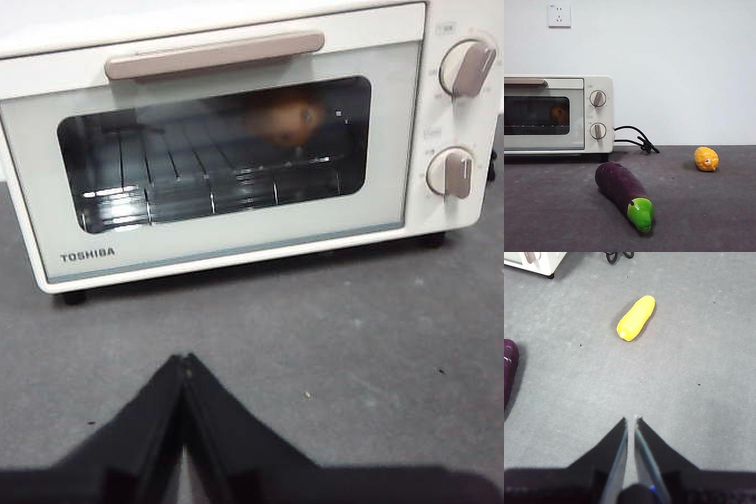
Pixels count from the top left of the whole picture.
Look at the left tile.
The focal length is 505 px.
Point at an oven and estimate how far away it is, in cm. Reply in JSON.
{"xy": [206, 245], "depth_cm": 40.1}
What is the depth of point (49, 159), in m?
0.35
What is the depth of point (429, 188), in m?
0.40
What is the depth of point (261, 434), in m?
0.09
